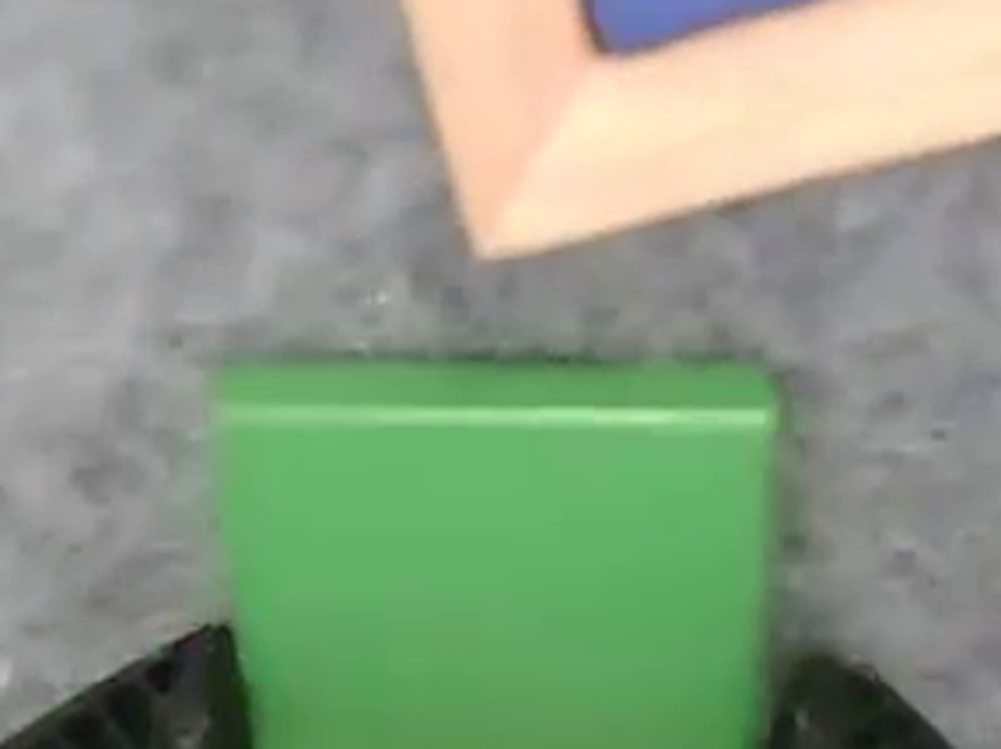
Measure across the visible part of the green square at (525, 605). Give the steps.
Physical size ≈ 4.0 cm
Edges: (232, 605), (771, 605)
Size in pixels = 771 − 232 = 539 px
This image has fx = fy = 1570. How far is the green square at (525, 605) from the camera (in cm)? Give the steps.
Distance from the camera = focal length × physical size / size in pixels = 1570 × 4.0 / 539 = 11.7 cm
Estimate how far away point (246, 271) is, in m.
0.11
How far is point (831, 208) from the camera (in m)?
0.11
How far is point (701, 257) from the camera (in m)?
0.11
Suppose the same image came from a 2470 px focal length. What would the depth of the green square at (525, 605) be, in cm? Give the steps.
Distance from the camera = focal length × physical size / size in pixels = 2470 × 4.0 / 539 = 18.3 cm
